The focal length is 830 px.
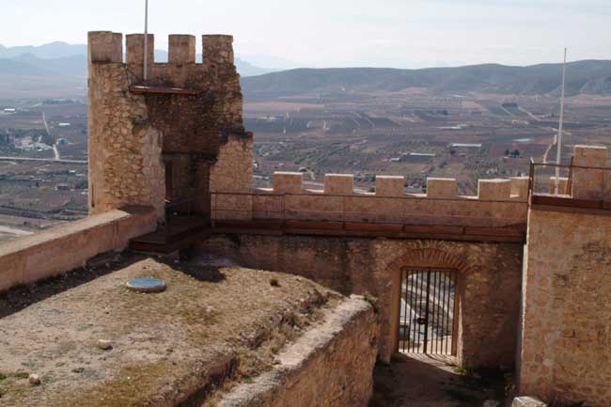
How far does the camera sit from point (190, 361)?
859 centimetres

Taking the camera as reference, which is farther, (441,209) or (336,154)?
(336,154)

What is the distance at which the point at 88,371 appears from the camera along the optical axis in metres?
7.96

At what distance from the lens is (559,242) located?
11898 mm

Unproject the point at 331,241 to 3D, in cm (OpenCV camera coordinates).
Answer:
(44, 64, 1415)

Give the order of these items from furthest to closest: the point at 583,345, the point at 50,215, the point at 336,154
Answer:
the point at 336,154, the point at 50,215, the point at 583,345

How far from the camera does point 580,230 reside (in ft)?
38.9

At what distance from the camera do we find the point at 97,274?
444 inches

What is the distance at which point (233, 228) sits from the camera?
46.6 feet

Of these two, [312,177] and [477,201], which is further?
[312,177]

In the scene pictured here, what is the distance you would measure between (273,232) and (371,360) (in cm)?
301

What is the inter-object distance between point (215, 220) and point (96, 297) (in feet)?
14.2

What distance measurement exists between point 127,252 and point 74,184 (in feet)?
138

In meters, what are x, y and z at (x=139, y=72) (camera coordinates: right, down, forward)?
(-2.91, -2.29, 14.55)

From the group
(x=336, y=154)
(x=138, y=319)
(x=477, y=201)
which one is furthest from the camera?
(x=336, y=154)

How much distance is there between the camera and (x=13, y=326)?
9.01 m

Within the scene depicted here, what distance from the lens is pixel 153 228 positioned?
13.3 meters

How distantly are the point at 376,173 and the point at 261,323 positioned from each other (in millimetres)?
43490

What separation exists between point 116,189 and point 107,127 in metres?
1.00

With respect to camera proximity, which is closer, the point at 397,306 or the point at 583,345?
the point at 583,345

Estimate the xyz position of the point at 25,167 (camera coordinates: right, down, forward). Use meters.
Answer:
(-20.73, -2.65, 61.44)

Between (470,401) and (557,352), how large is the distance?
1662mm

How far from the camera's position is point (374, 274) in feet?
46.0
